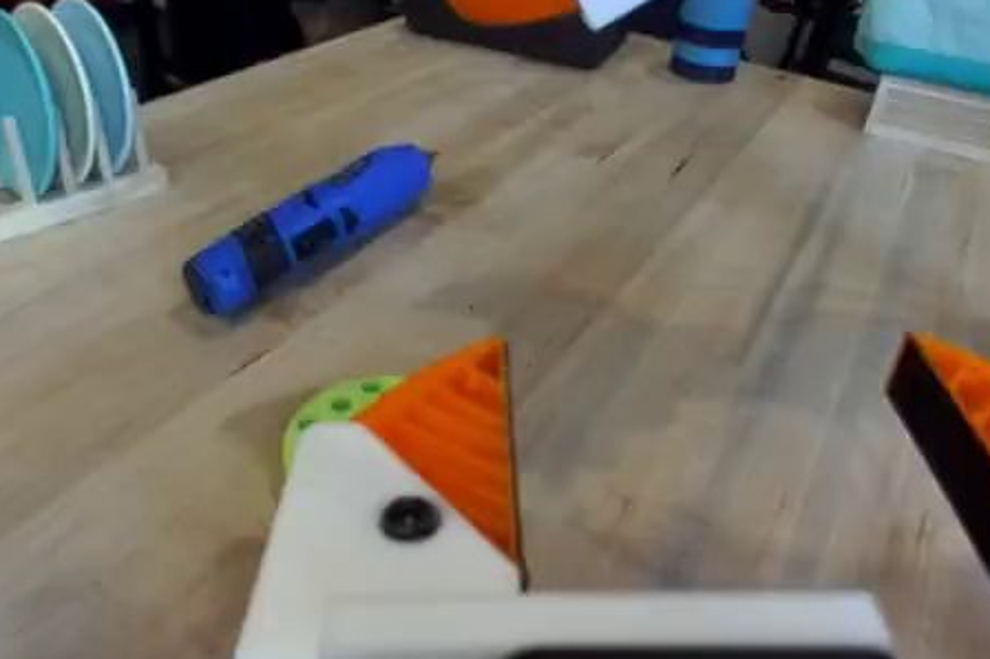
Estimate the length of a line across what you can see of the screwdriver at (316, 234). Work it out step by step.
True size ≈ 4.4 cm
Endpoints: (293, 195), (331, 257)
Size in the image = √((331 - 293)² + (257 - 195)²) = 73 px
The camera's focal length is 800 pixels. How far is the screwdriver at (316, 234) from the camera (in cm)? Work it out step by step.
Depth = focal length × true size / size in the image = 800 × 4.4 / 73 = 48.2 cm
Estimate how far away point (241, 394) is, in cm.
41.0
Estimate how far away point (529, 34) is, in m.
0.856
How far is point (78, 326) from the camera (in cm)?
44.2
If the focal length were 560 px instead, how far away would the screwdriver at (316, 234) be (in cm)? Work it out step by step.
Depth = focal length × true size / size in the image = 560 × 4.4 / 73 = 33.8 cm
